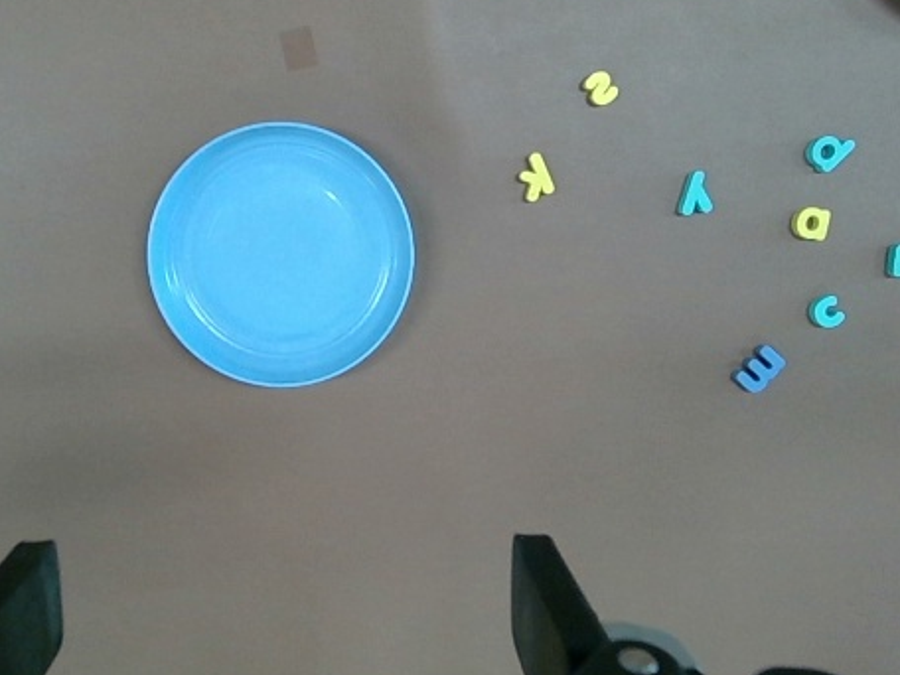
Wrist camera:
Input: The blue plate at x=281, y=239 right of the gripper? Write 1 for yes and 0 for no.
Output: 0
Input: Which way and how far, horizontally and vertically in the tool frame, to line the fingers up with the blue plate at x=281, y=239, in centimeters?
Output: left: 3.4 cm, up: 4.3 cm
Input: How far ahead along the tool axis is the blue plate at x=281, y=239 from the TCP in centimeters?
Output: 42.8 cm
